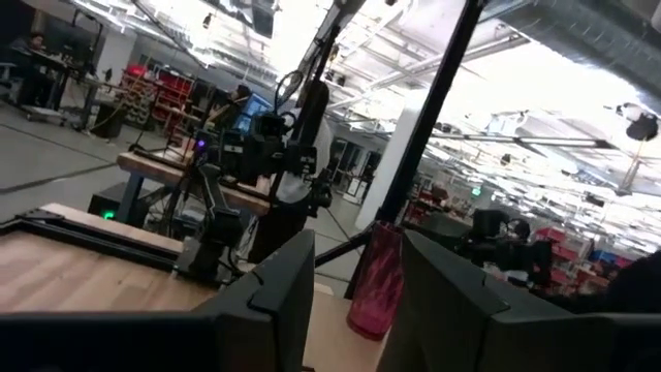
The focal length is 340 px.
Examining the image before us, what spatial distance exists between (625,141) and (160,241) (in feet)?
17.397

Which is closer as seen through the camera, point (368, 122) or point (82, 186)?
point (82, 186)

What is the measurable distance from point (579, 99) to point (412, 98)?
2038 mm

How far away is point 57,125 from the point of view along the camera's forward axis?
503.3 centimetres

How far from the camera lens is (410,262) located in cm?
9.6

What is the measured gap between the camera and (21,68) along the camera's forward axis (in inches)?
186.96

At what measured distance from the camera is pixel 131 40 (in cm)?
516.3

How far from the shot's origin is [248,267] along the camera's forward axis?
0.899 meters

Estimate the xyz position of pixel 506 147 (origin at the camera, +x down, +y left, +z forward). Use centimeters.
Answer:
(-66.8, -278.6, 533.4)

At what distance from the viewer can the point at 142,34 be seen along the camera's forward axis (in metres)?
5.165

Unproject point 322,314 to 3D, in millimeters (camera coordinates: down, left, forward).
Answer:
(188, 15, 499)

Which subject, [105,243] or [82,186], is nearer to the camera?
[105,243]

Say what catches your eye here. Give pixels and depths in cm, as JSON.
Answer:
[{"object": "red-pink cup", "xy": [377, 279], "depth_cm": 47.9}]

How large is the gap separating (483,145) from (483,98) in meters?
0.887

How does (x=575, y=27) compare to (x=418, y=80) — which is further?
(x=418, y=80)

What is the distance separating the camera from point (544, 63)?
11.114ft

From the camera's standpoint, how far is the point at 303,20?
4.591 meters

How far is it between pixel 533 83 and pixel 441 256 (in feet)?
15.235
